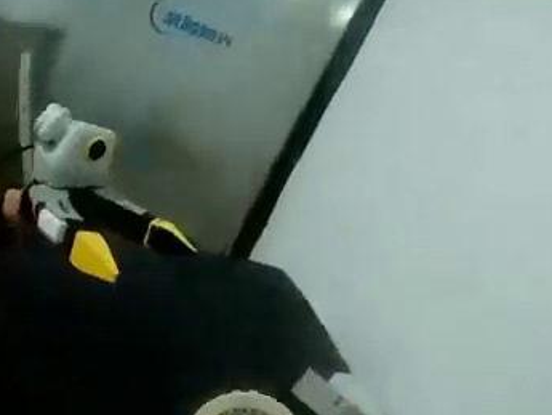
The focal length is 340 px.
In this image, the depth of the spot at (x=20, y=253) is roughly 49 centimeters.
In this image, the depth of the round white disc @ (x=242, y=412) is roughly 10 centimeters.
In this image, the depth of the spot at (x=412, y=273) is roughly 63 centimeters.
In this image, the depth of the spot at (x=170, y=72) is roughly 84 centimeters.
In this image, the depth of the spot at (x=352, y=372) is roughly 66 centimeters.
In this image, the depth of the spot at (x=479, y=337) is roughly 47 centimeters.
